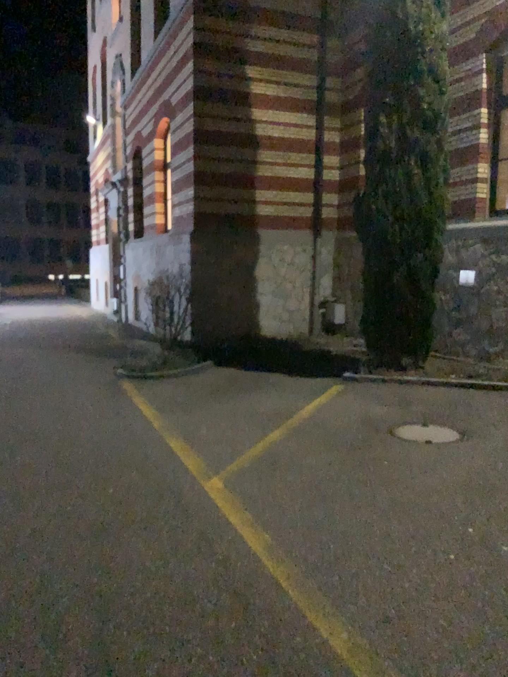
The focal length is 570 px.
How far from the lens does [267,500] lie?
3.82m

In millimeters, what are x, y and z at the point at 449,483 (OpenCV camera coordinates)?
(1396, 1085, 4031)

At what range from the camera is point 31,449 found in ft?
16.1

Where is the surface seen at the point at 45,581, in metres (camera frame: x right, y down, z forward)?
(-1.06, 1.28, 2.90)

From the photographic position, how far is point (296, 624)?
2486 mm

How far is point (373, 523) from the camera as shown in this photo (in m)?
3.43

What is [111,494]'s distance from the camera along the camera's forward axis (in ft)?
13.2

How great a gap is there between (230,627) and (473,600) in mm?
1130

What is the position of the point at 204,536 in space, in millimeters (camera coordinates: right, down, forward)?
(-287, 1203, 3320)

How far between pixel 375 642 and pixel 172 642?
2.79 feet

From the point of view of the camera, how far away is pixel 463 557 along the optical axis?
301 centimetres

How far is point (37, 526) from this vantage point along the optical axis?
3.53m

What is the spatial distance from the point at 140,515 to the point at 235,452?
1.29m

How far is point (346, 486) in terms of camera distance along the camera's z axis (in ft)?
13.3

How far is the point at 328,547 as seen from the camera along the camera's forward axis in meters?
3.15
